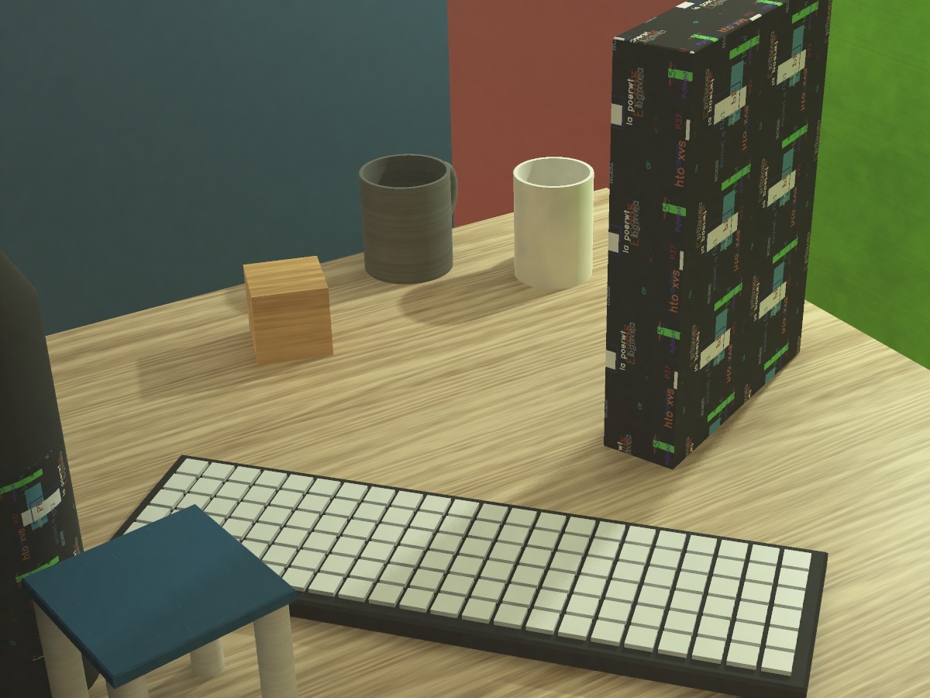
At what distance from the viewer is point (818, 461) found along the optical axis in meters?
1.041

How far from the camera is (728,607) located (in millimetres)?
880

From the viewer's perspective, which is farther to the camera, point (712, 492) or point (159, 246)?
point (159, 246)

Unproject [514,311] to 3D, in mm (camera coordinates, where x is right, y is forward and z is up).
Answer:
(41, 1246, 31)

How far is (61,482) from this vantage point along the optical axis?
0.801 m

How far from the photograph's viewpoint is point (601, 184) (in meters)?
3.566

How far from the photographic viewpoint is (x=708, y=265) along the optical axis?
3.258 feet

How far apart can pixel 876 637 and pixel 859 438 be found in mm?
215

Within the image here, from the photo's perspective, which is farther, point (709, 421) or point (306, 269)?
point (306, 269)

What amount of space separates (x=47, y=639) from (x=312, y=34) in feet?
3.103

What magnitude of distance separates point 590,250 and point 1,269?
2.074 ft

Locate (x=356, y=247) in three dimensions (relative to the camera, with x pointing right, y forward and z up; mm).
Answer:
(-123, 1738, 116)

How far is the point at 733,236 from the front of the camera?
3.322 feet

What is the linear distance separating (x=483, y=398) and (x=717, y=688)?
34.7cm

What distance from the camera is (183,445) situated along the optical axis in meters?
1.079

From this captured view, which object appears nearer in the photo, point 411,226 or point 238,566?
point 238,566

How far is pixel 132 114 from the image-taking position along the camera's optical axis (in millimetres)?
1534
